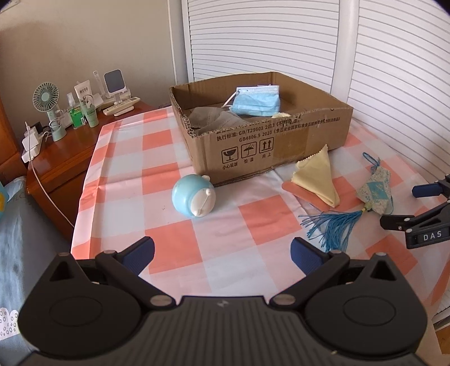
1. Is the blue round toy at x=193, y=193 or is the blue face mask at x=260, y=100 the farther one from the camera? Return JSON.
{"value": "blue face mask"}
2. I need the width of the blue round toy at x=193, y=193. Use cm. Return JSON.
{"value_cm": 4.5}
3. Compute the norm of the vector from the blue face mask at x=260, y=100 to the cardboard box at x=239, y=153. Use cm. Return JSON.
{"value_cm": 17.1}
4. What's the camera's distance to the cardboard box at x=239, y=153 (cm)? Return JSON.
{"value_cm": 24.2}
